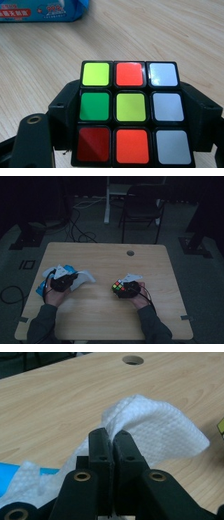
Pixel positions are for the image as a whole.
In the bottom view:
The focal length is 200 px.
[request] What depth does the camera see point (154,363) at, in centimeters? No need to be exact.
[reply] 47cm.
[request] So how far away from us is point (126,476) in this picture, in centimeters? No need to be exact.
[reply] 8cm.
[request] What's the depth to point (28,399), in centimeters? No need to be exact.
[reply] 34cm.
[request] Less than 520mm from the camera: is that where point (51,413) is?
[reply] Yes.
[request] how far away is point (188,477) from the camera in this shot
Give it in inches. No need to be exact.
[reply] 10in.
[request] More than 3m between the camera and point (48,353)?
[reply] No.
